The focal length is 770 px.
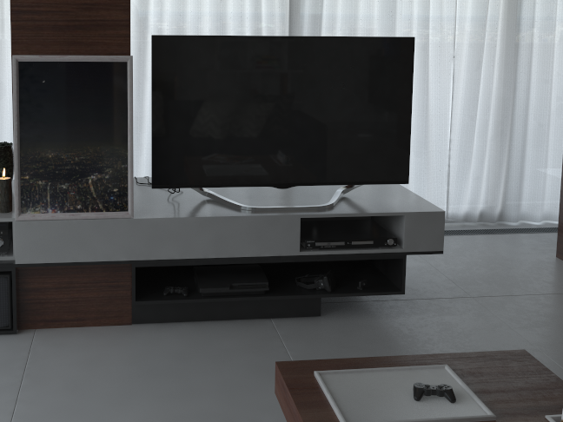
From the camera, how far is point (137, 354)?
3.19 meters

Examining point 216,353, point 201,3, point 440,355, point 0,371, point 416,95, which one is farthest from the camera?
point 416,95

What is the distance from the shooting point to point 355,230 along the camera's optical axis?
145 inches

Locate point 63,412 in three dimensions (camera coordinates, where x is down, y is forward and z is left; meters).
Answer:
(0.70, 2.72, 0.76)

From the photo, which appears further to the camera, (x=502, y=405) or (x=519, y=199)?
(x=519, y=199)

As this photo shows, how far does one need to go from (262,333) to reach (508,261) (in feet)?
5.92

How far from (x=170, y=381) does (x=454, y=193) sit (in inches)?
114

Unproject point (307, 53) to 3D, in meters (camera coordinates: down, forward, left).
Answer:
(-0.72, 3.50, -0.12)

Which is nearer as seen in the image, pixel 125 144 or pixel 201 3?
pixel 125 144

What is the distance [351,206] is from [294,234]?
34 cm

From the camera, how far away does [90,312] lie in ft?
11.2

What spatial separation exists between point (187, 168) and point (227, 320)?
719mm

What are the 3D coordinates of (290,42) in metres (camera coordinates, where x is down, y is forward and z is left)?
(-0.77, 3.47, -0.04)

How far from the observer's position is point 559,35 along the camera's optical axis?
519 cm

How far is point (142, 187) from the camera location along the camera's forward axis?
3892 millimetres

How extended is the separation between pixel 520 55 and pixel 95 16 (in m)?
3.14

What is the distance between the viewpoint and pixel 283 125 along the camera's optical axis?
3556 mm

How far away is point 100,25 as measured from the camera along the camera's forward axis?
313 cm

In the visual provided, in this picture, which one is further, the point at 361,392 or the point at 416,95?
the point at 416,95

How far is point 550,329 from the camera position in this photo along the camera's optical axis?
3.63 meters

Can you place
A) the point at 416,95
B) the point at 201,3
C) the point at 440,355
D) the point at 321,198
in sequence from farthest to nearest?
the point at 416,95 → the point at 201,3 → the point at 321,198 → the point at 440,355

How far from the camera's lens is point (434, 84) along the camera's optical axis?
508cm

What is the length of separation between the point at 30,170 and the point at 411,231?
5.63 feet
